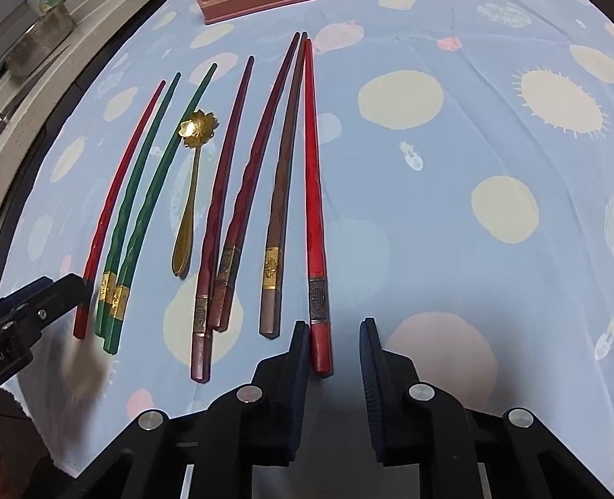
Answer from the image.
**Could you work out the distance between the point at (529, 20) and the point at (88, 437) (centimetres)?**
About 44.8 cm apart.

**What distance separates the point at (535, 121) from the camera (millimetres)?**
139 mm, roughly.

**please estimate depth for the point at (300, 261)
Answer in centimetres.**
The point at (300, 261) sits about 14.4 cm away.

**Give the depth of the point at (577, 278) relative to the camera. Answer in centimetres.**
About 10.3 cm from the camera.

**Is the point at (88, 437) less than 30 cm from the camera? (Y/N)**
Y

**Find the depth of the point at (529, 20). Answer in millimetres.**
Looks like 180 mm.

